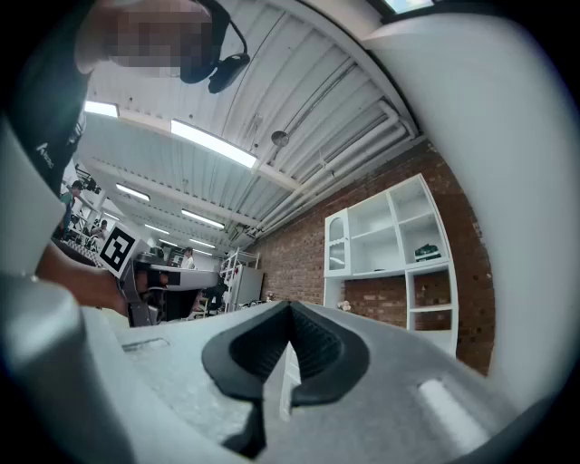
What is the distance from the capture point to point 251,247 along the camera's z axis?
4.856 metres

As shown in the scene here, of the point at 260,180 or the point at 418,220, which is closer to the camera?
the point at 418,220

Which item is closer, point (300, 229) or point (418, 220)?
point (418, 220)

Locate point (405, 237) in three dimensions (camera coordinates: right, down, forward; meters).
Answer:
(0.917, 0.052, 0.904)

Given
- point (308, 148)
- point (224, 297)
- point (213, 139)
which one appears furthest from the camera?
point (224, 297)

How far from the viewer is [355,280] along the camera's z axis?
51.72 inches

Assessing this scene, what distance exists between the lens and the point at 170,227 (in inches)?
198.49

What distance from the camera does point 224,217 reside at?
4.094 metres

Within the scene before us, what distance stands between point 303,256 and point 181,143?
2.930 meters

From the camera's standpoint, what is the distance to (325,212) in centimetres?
212.6

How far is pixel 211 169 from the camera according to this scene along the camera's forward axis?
7.659ft

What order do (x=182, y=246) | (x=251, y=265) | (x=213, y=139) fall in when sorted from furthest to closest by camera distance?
(x=182, y=246), (x=251, y=265), (x=213, y=139)

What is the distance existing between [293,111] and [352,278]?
2.047 meters

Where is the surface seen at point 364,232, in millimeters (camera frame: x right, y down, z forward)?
(773, 11, 1323)

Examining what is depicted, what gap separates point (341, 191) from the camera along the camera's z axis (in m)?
1.970

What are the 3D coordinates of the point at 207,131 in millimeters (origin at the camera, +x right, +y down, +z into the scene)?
(-1010, -1220, 1304)

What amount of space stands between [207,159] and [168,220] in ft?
14.543

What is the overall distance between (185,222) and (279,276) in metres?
4.500

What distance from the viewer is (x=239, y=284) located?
9.083 feet

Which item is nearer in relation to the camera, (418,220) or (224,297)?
(418,220)

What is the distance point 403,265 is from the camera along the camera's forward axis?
0.734 meters

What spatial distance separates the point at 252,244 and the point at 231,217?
5.242ft

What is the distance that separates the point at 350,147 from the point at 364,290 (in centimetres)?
154.6
